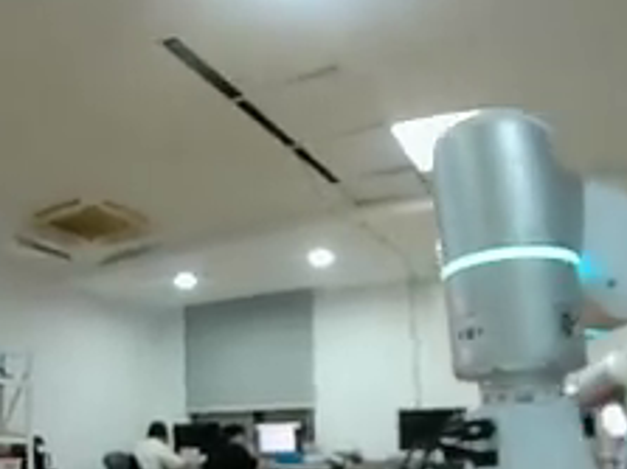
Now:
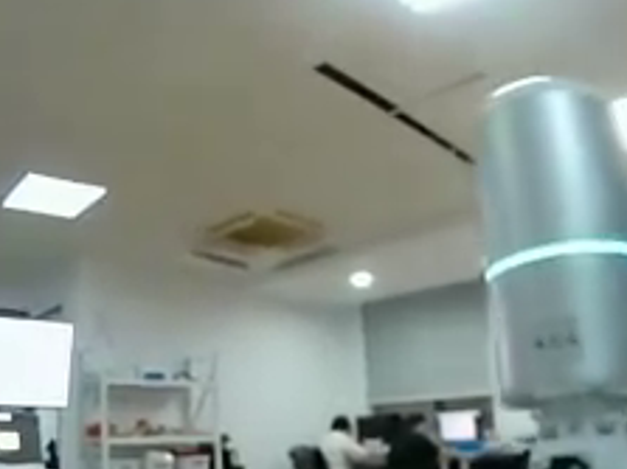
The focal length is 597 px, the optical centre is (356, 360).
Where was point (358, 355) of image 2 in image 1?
[178, 360]
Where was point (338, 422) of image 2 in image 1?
[155, 429]
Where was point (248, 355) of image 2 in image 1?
[64, 353]
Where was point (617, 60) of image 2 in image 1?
[471, 63]
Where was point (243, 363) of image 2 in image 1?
[58, 362]
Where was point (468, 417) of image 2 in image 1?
[287, 429]
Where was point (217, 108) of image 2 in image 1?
[56, 78]
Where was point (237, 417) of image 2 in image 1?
[50, 418]
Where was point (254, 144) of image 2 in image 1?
[89, 123]
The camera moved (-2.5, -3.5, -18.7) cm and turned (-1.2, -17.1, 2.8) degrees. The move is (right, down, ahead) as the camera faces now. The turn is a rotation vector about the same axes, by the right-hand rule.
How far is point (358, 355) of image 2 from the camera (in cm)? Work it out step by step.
Same point in image 1: (178, 360)
Lens distortion: small
With the camera's turn undone = (178, 360) rotated by (1.2, 17.1, -2.8) degrees = (361, 352)
Parallax in x = 361 - 358 = 3 px, too small to triangulate
Depth by eye ~ 672.4 cm
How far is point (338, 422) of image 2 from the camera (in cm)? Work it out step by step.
Same point in image 1: (155, 429)
Lens distortion: too large to triangulate
Depth by eye ~ 644.0 cm
